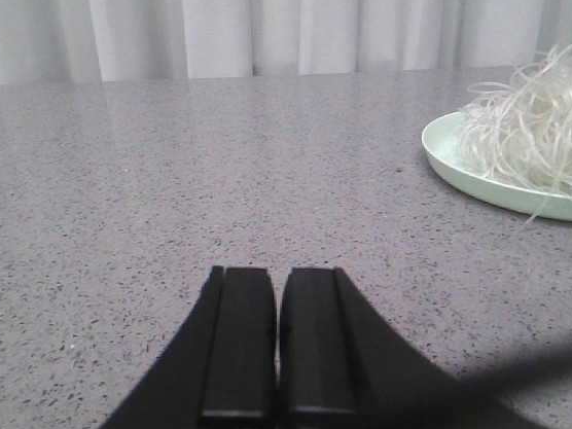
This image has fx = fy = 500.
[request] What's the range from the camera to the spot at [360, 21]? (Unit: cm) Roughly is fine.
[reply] 68 centimetres.
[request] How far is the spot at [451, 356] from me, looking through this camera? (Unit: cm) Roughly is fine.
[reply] 21 centimetres.
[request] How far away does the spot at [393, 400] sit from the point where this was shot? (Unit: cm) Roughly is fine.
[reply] 7 centimetres.
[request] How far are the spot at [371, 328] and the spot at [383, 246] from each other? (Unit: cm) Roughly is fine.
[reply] 20 centimetres.
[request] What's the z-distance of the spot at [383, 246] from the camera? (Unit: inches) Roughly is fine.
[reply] 11 inches.
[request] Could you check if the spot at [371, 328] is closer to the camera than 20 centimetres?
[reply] Yes.
